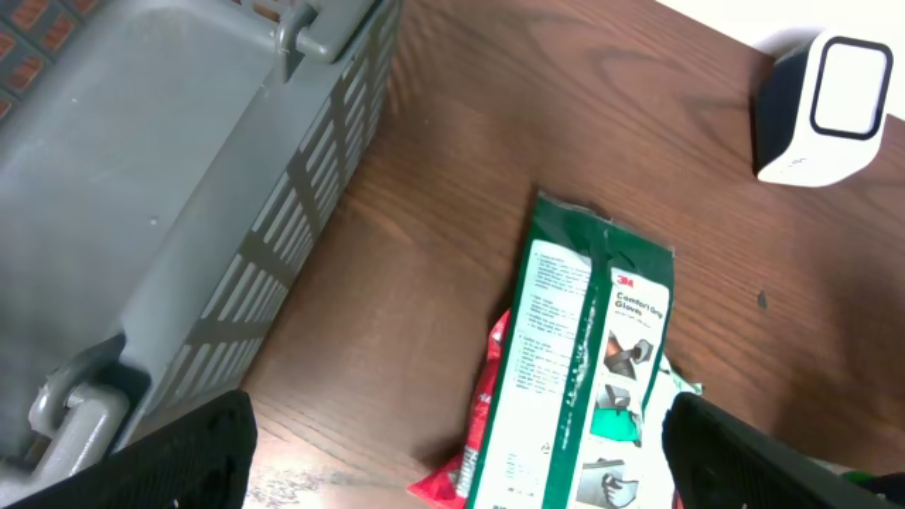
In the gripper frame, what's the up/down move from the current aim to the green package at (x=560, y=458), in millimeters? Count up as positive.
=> -205
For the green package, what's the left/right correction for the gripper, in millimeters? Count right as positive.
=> 76
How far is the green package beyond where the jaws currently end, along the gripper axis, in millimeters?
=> 162
